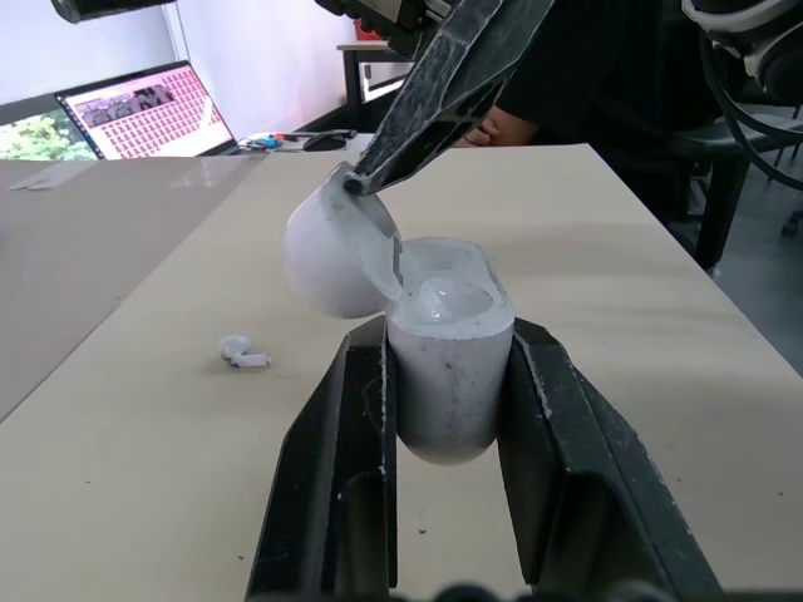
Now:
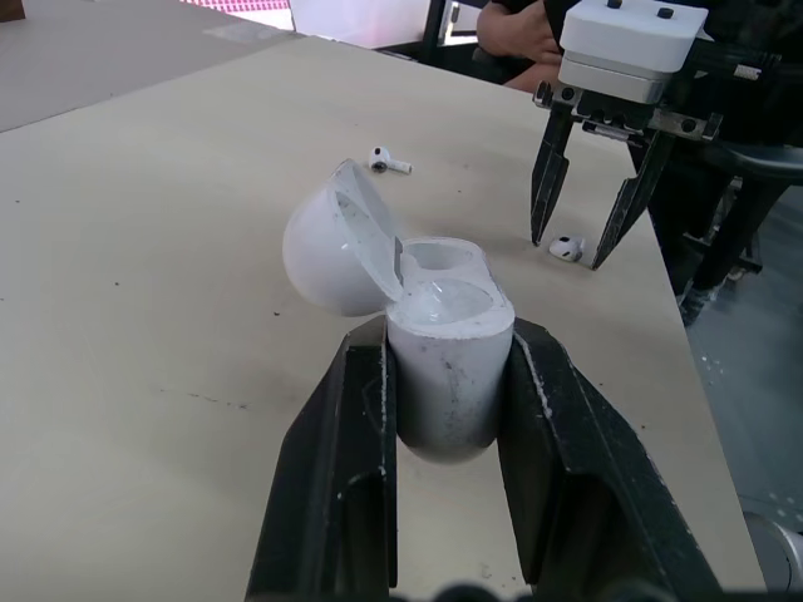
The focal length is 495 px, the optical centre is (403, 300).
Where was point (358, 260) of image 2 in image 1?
moved
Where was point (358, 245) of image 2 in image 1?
moved
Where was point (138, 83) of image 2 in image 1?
[139, 274]
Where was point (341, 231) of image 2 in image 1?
moved
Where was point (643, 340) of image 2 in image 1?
[771, 409]
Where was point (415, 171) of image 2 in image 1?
hidden
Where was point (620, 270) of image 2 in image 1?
[699, 329]
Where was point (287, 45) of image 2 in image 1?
[254, 173]
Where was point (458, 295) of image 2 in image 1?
moved
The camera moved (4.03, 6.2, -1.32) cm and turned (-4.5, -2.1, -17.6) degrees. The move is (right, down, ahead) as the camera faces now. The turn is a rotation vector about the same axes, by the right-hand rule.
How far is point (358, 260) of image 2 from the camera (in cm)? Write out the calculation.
Same point in image 1: it moved, so can't triangulate
Depth by eye ≈ 6.6 cm
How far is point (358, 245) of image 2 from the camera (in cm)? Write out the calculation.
Same point in image 1: it moved, so can't triangulate
Depth by eye ≈ 6.9 cm
